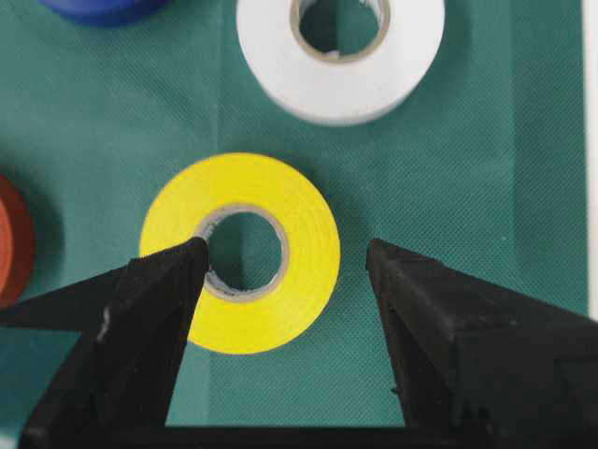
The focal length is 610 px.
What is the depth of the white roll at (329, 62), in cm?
22.2
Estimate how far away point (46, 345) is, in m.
0.084
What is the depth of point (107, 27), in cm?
24.3
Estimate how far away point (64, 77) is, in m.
0.244
